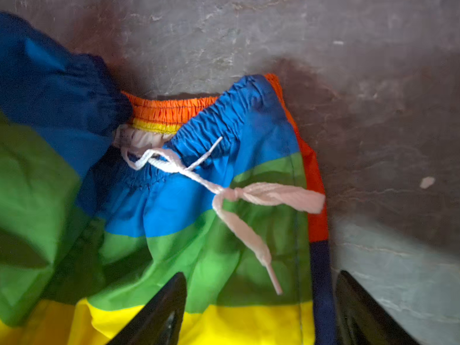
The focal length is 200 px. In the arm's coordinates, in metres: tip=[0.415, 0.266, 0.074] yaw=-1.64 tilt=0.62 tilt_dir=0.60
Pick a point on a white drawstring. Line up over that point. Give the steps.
White drawstring: at (264, 194)
Going straight down, the gripper lands at: (287, 244)
Offset right in the picture ≈ 0.003 m
Offset up in the picture ≈ 0.040 m
Picture right, in the arm's axes = (cos(yaw), sin(yaw)) = (cos(-1.64), sin(-1.64)) = (-0.069, -0.998)
Picture up, in the arm's axes = (-sin(yaw), cos(yaw)) = (0.998, -0.069)
Move = offset right × picture right + offset up × picture up = 0.003 × (-0.069, -0.998) + 0.040 × (0.998, -0.069) = (0.040, -0.006) m
New position = tip + move = (0.415, 0.266) + (0.040, -0.006) = (0.455, 0.260) m
Length of the move = √(0.040² + (-0.006)²) = 0.040 m
Lined up already (within 0.02 m)? 0.040 ≥ 0.02, so no
